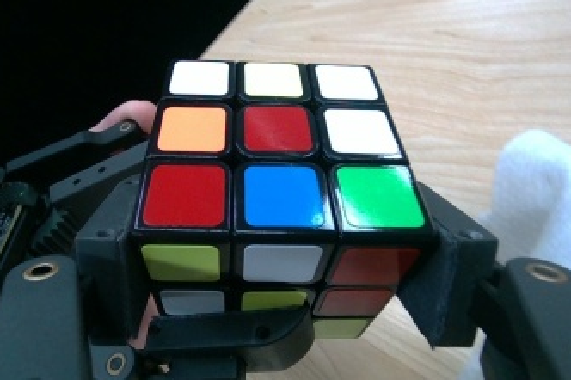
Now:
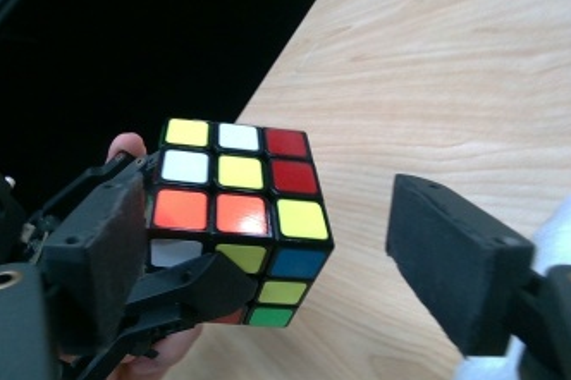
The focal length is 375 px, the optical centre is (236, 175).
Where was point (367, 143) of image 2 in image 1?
hidden
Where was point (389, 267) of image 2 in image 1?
hidden
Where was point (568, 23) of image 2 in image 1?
[520, 40]
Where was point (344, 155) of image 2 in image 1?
hidden
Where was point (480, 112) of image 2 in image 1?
[437, 109]
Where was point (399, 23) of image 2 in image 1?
[363, 11]
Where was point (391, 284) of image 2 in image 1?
hidden
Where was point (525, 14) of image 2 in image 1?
[483, 25]
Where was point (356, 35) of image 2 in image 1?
[317, 15]
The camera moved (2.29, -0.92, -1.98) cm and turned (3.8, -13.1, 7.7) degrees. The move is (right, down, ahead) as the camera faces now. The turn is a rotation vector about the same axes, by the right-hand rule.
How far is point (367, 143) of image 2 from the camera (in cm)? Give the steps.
In image 1: hidden, so can't triangulate
Depth: about 27.6 cm
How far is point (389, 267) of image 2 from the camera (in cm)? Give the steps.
In image 1: hidden, so can't triangulate
Depth: about 20.5 cm
